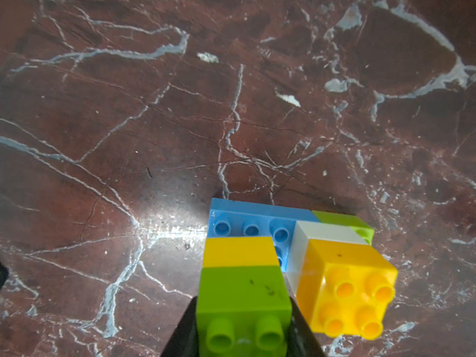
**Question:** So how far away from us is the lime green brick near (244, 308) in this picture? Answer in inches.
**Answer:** The lime green brick near (244, 308) sits about 2.9 in away.

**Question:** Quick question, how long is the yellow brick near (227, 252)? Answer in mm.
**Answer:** Roughly 31 mm at its longest.

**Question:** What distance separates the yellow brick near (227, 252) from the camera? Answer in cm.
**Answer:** It's about 9.8 cm away.

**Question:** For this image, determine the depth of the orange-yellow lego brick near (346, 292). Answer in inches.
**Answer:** 3.6 in or so.

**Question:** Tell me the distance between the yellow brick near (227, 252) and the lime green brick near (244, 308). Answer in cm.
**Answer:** Approximately 2.8 cm.

